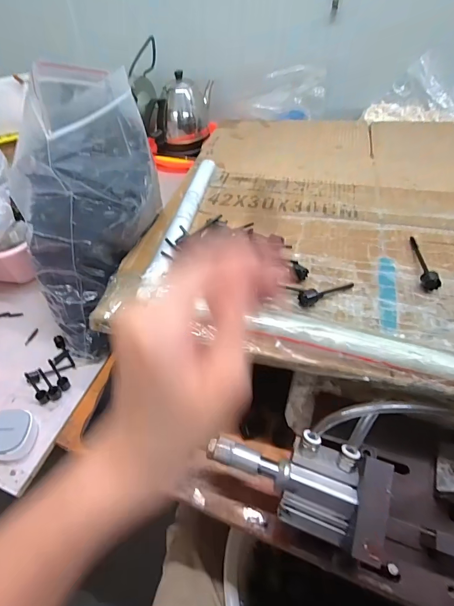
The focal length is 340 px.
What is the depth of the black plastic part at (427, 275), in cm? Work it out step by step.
Edge pixels: (411, 236), (433, 291)
Real span ≈ 6.3 cm
Span in the image = √((433 − 411)² + (291 − 236)²) = 59 px
Depth = focal length × real span ÷ span in the image = 340 × 6.3 ÷ 59 = 36.3 cm
